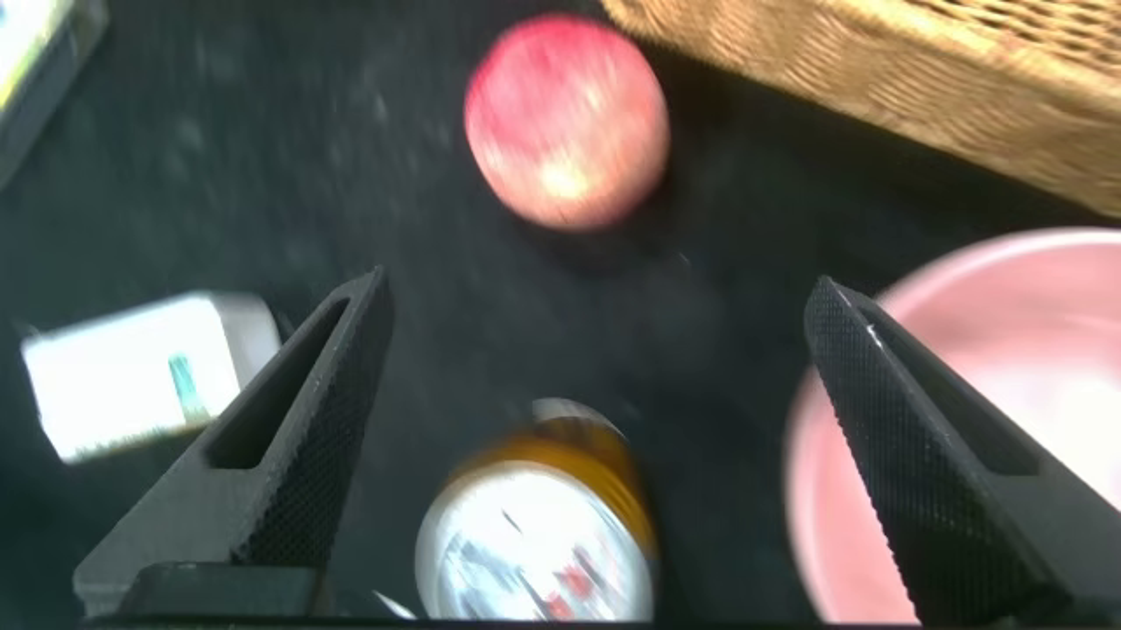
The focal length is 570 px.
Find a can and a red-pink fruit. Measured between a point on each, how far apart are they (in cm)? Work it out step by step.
Can: at (535, 541), depth: about 15.2 cm
Red-pink fruit: at (566, 123), depth: about 17.3 cm
Offset across the image: about 12.0 cm
Depth offset = 17.3 - 15.2 = 2.1 cm
Total distance = sqrt(offset across the image^2 + depth offset^2) = sqrt(12.0^2 + 2.1^2) = 12.2 cm
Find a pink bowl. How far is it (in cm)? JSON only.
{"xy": [1009, 305], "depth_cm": 19.0}
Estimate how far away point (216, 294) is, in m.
0.256
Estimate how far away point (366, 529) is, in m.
0.250
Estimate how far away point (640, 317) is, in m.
0.234
